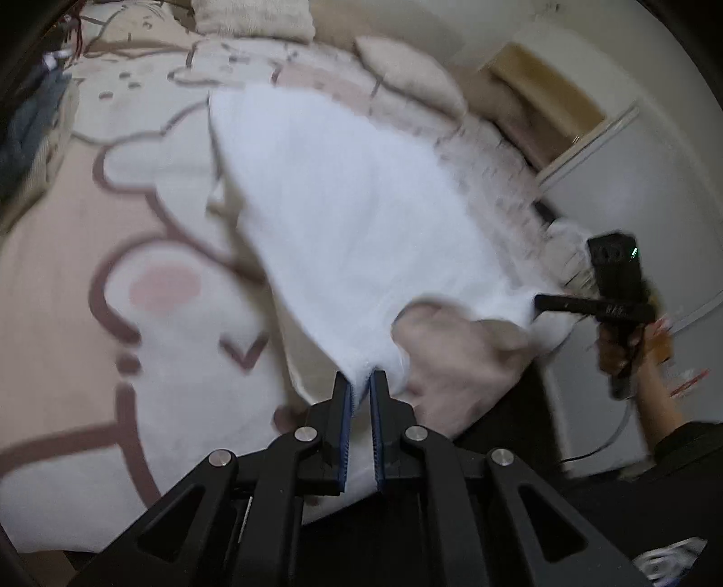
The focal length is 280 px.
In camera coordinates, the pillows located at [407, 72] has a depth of 22.3 in.
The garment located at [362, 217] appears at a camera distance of 9.4 in.
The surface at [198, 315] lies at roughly 5.3 in from the camera.
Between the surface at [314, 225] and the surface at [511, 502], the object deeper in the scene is the surface at [314, 225].
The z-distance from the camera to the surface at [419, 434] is 2.9 in.
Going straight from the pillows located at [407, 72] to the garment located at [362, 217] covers 27.2 in.
